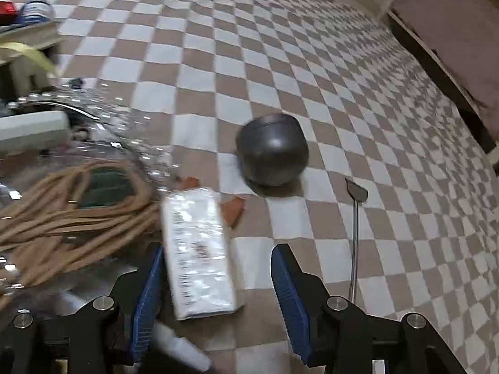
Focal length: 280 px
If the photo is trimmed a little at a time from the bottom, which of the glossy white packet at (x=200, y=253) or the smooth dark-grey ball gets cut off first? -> the glossy white packet
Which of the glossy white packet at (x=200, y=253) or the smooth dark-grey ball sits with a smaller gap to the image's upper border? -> the smooth dark-grey ball
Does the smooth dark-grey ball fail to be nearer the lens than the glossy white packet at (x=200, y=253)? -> yes
